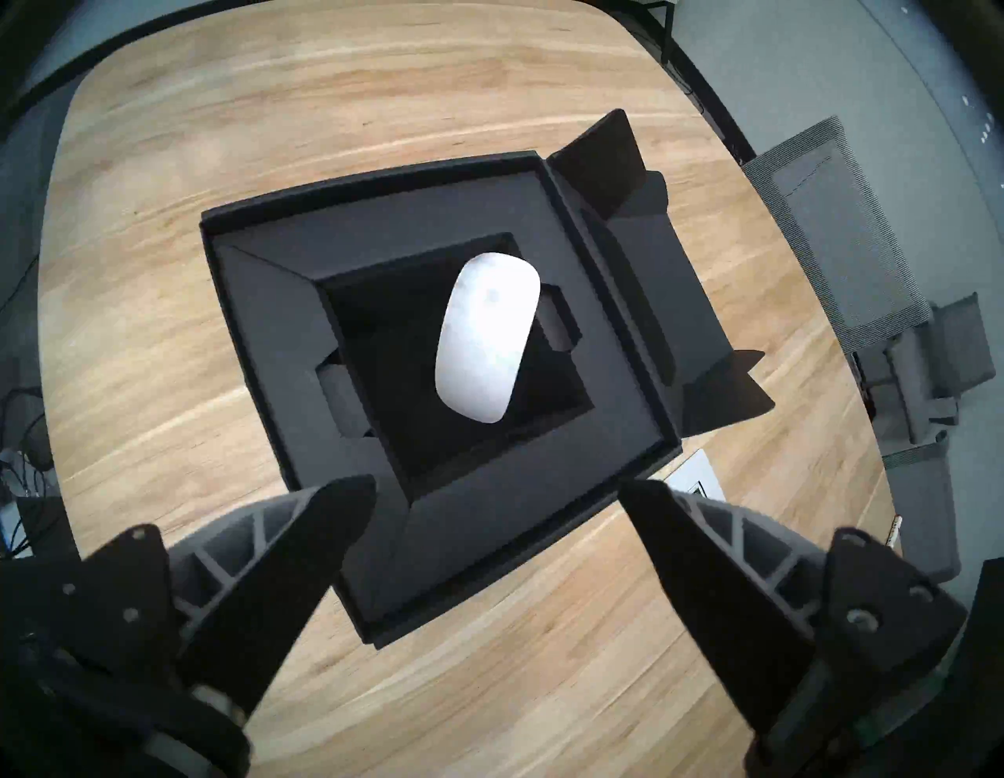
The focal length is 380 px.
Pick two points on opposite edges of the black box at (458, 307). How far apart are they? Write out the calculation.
Physical size ≈ 22.2 cm
Opposite edges: (385, 170), (574, 526)
Apparent size = √((574 - 385)² + (526 - 170)²) = 403 px
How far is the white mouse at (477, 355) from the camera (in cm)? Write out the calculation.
Physical size ≈ 10.9 cm
Opposite edges: (460, 413), (507, 255)
Apparent size = √((507 - 460)² + (413 - 255)²) = 165 px
Distance from the camera = focal length × physical size / apparent size = 380 × 10.9 / 165 = 25.1 cm
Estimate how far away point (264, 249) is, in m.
0.179
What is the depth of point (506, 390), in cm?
24.4
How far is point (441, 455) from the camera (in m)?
0.269
